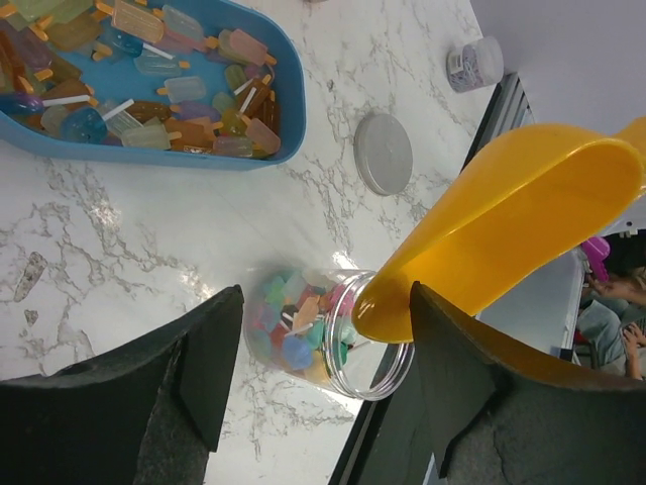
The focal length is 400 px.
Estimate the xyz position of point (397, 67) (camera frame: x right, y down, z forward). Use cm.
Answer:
(7.8, -20.1, 44.8)

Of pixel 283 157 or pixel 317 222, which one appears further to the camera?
pixel 317 222

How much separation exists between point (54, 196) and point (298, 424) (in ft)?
0.823

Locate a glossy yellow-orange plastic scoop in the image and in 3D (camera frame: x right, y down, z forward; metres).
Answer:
[505, 218], at (0.075, -0.011, 0.169)

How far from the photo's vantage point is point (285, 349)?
0.895 feet

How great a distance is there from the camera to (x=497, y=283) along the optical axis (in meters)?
0.174

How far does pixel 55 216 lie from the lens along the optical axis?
21.6 centimetres

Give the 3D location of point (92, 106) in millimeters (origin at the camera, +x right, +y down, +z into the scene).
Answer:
(-128, -74, 212)

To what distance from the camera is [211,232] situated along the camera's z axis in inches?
11.14

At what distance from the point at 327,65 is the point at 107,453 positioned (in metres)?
0.368

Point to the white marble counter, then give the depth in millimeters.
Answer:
(131, 252), 244 millimeters

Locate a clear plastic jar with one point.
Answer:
(388, 358)

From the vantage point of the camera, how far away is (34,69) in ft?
0.643

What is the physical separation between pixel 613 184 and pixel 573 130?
3.1 centimetres

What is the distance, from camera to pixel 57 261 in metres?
0.216

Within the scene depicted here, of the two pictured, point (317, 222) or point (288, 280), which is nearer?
point (288, 280)

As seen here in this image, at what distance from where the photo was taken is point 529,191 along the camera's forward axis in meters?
0.163

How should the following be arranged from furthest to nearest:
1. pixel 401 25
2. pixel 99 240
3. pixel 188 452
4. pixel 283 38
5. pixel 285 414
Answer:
1. pixel 401 25
2. pixel 285 414
3. pixel 283 38
4. pixel 99 240
5. pixel 188 452

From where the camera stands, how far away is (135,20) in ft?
0.734

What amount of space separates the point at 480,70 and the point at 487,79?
0.016 m
